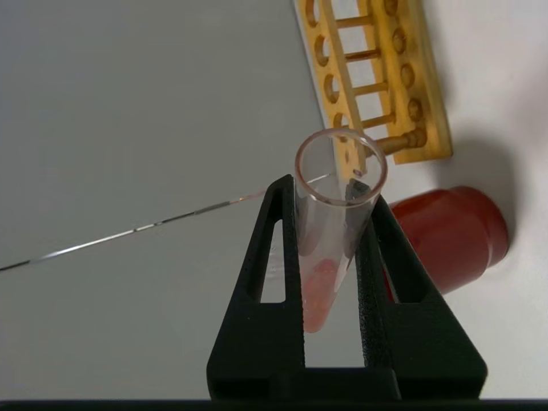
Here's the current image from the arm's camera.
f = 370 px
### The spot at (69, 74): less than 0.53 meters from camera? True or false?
True.

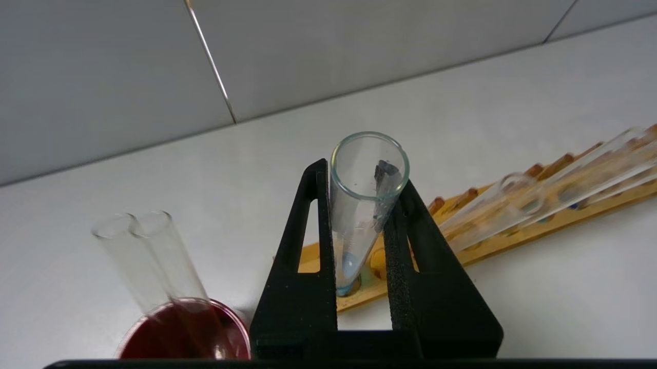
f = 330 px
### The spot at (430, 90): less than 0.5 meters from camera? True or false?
True.

